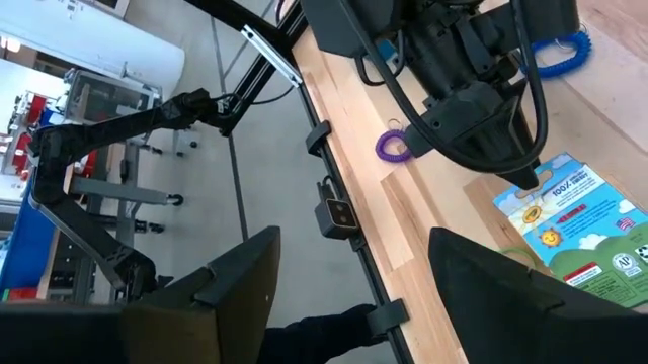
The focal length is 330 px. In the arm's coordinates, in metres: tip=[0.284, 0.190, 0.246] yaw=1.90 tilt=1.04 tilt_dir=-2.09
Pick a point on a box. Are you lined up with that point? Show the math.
Box: at (579, 222)
Spot straight below the gripper: (567, 276)
Gap right in the picture ≈ 0.022 m
Gap up in the picture ≈ 0.037 m
Picture right, in the arm's axes = (cos(yaw), sin(yaw)) = (cos(1.90), sin(1.90)) = (-0.323, 0.946)
Picture up, in the arm's axes = (-sin(yaw), cos(yaw)) = (-0.946, -0.323)
Move = gap right * picture right + gap up * picture up = 0.022 * (-0.323, 0.946) + 0.037 * (-0.946, -0.323) = (-0.042, 0.009) m
Goal = tip + move = (0.284, 0.190) + (-0.042, 0.009) = (0.242, 0.199) m
Distance to move = sqrt((-0.042)^2 + 0.009^2) = 0.043 m
Lined up (within 0.02 m)? 0.043 >= 0.02, so no
